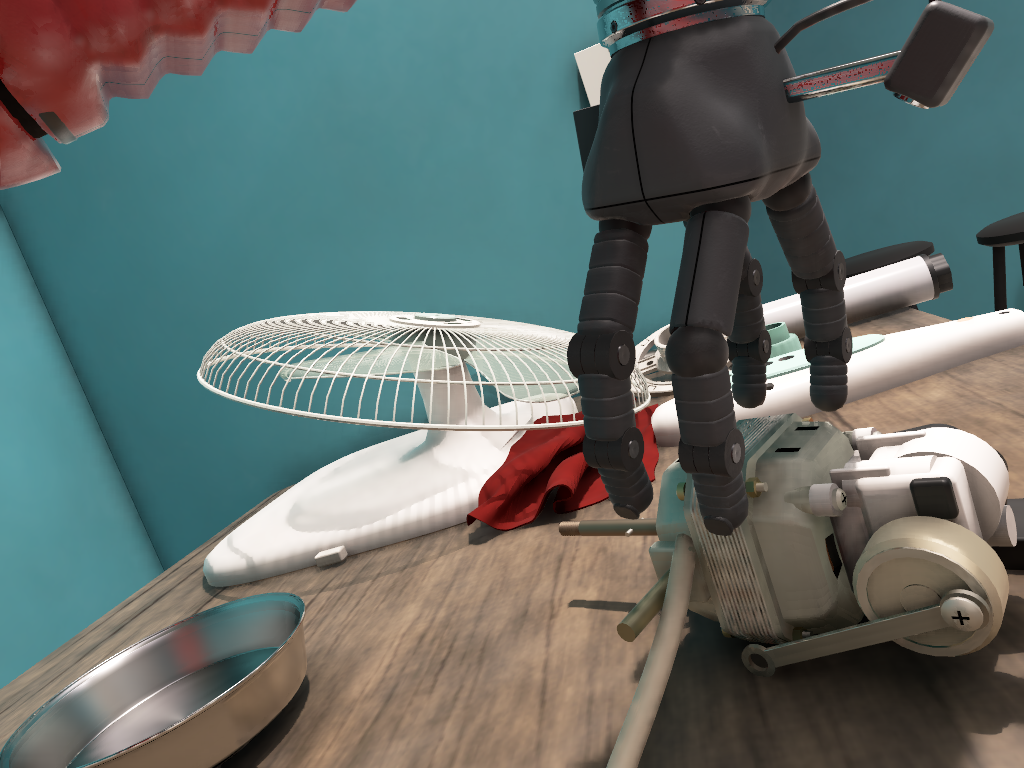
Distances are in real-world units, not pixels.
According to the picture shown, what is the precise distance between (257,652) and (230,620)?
27mm

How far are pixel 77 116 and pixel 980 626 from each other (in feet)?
0.938

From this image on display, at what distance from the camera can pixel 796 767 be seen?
225 mm

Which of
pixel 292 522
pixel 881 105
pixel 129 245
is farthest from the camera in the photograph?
pixel 881 105

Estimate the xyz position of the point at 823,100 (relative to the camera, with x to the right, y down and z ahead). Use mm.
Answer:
(981, -893, 2284)

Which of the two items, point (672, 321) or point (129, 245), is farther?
point (129, 245)

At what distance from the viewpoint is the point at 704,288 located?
224 mm

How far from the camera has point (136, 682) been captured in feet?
1.388

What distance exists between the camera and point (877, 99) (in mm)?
2257

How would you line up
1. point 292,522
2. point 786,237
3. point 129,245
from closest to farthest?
point 786,237
point 292,522
point 129,245

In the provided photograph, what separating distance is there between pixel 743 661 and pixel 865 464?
0.288ft

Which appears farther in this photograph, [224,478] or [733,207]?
[224,478]

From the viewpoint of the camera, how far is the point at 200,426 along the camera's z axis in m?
1.029

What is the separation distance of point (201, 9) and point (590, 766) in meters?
0.261

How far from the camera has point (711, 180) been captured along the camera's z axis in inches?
8.86

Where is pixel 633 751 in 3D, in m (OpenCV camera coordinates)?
(0.039, 0.118, 0.232)

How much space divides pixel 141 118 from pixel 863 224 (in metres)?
2.140

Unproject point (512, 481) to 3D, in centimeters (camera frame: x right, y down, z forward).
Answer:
(0.0, 7.3, 54.4)

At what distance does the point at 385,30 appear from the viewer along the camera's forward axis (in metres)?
0.871

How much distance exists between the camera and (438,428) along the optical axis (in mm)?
510

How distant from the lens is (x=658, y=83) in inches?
8.99

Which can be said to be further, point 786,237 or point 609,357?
point 786,237

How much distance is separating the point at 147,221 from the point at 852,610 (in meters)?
0.988
